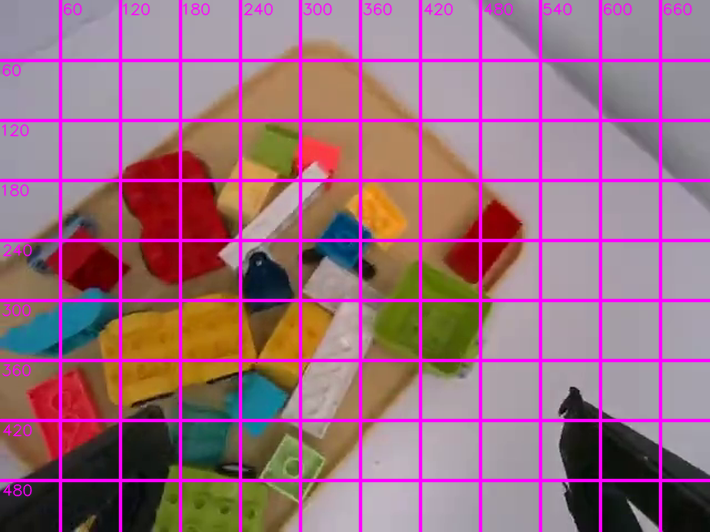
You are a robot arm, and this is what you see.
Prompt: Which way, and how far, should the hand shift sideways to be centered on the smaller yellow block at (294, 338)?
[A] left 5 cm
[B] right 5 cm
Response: [A] left 5 cm

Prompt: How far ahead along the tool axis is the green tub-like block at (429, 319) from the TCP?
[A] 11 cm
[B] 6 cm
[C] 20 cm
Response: [C] 20 cm

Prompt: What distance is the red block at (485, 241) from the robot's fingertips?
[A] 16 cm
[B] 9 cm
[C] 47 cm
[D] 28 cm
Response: [D] 28 cm

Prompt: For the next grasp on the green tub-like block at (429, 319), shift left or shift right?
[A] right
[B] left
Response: [A] right

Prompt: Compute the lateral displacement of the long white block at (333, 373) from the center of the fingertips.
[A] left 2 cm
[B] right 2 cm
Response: [A] left 2 cm

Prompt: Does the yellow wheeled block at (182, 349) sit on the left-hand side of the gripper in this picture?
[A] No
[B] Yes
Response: [B] Yes

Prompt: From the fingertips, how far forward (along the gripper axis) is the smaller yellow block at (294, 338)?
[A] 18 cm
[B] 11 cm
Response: [A] 18 cm

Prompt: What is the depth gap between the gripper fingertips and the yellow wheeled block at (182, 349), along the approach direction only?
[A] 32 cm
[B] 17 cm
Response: [B] 17 cm

